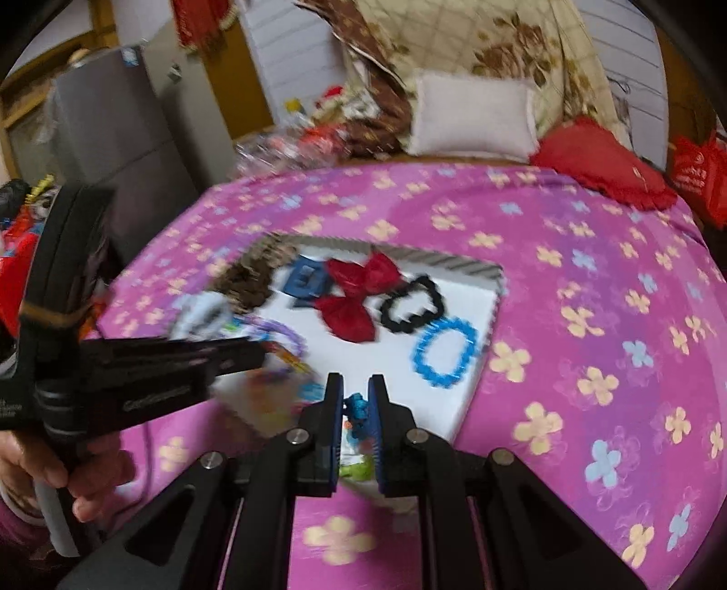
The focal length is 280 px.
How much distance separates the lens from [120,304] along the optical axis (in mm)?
481

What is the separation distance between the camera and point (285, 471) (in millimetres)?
64

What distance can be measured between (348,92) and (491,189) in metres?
0.744

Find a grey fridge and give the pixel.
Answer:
(118, 127)

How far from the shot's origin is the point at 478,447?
6.49 inches

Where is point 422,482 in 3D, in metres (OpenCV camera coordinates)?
(0.020, 0.047, 0.064)

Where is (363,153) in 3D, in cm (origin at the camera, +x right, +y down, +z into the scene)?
(4.1, -51.5, 80.4)

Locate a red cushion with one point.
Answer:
[600, 159]

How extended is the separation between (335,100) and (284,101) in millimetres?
352

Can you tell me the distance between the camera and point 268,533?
0.044m

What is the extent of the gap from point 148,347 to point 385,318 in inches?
7.83

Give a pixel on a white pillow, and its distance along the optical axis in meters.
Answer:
(473,114), 0.616 meters

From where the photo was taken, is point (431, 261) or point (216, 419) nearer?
point (216, 419)

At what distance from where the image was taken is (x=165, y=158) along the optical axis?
1042mm

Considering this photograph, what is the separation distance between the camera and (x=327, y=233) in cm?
41.4

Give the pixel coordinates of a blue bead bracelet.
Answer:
[448,352]

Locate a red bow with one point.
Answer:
(357, 295)

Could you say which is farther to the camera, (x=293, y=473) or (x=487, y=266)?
(x=487, y=266)

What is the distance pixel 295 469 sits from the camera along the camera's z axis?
0.230 feet

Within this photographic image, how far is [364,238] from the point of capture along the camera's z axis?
385 millimetres

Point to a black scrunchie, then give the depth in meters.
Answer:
(411, 307), 0.272 meters

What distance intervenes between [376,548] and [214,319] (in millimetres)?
289

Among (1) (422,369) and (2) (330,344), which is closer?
(1) (422,369)
